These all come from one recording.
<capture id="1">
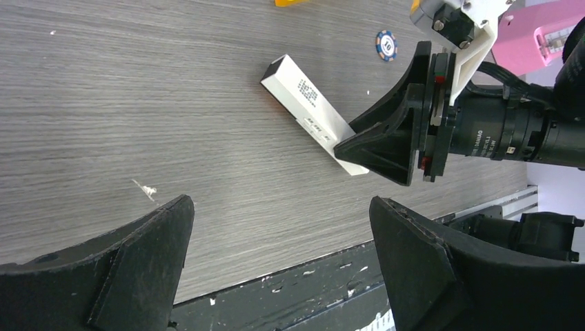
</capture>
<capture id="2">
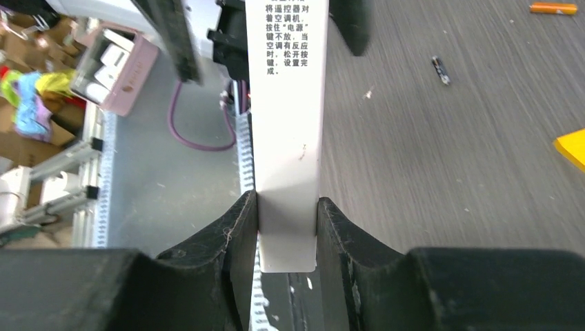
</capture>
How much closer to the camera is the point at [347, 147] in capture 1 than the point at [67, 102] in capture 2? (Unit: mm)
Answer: 1978
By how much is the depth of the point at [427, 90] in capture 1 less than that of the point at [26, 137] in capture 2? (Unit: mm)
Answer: 1997
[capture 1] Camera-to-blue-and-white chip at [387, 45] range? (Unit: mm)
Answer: 393
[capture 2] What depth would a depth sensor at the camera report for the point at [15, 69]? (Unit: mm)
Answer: 2470
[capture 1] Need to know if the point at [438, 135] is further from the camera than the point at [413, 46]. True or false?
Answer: False.
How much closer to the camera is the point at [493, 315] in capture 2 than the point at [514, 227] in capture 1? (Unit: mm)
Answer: 438
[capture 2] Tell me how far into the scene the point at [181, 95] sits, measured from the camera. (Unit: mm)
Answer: 610
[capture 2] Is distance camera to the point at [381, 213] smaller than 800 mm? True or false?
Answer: True.
